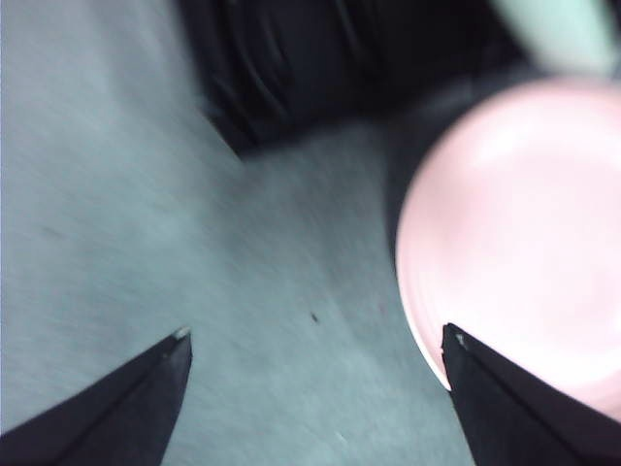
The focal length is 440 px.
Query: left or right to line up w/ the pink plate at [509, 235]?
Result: right
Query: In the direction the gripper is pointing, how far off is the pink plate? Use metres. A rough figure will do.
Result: 0.15 metres
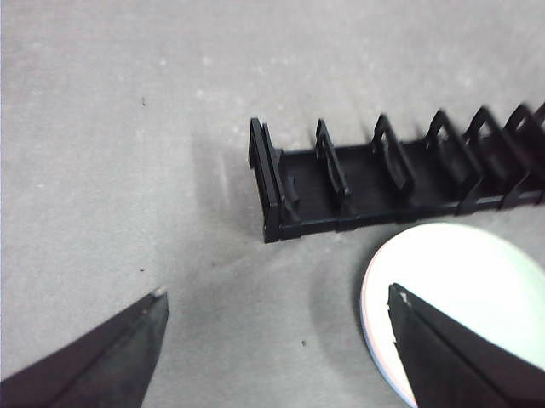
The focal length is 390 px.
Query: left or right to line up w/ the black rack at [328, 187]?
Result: right
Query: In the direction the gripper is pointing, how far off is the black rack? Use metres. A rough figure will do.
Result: 0.34 metres
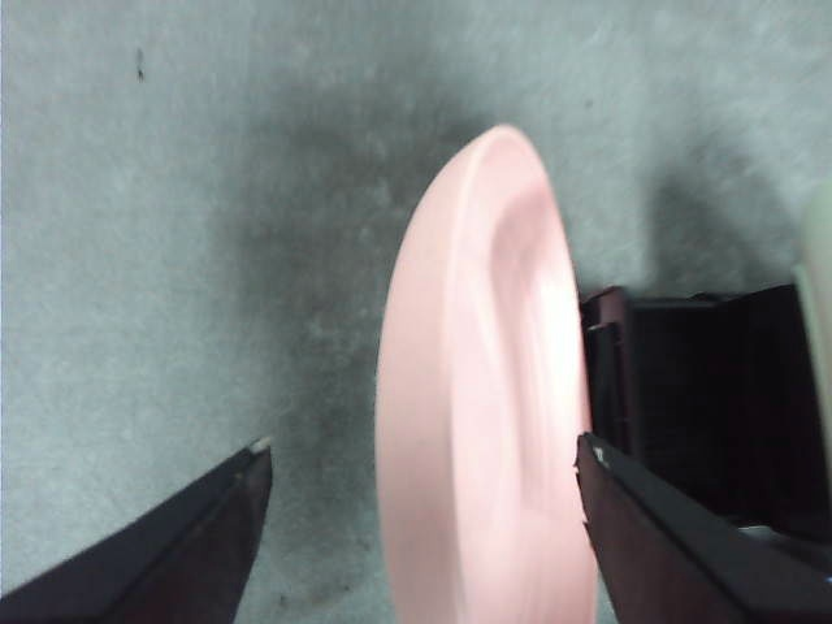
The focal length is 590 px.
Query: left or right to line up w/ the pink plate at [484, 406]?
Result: right
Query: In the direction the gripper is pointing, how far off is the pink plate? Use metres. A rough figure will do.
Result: 0.11 metres
